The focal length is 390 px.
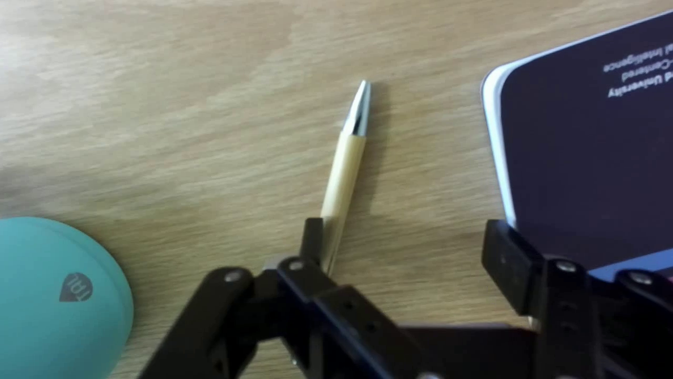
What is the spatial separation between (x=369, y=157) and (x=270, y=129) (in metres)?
0.043

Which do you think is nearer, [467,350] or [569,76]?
[467,350]

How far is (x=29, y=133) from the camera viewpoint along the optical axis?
0.538ft

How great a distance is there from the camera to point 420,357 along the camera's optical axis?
0.075 meters

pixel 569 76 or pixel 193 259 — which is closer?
pixel 569 76

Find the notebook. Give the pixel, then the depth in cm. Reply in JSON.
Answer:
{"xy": [589, 158], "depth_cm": 15.5}

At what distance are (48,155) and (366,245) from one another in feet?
0.472

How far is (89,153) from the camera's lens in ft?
0.544

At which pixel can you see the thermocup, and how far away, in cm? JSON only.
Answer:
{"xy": [47, 331], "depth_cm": 13.5}

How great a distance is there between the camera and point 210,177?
0.551ft

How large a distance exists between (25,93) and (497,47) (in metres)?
0.193

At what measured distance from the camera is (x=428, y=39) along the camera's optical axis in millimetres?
152

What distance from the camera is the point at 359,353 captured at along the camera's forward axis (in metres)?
0.080

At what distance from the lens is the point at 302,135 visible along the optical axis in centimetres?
16.3

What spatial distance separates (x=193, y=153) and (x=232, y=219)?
0.109 ft

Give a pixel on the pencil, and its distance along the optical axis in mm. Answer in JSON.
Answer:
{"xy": [342, 176], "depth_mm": 159}

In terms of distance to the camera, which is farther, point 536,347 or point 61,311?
point 61,311

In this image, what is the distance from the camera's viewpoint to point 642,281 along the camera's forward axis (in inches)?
4.37

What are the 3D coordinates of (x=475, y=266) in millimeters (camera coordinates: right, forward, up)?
(64, 178, -34)

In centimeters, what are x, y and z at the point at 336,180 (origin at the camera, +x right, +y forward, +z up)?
(0.0, 16.0, 0.5)
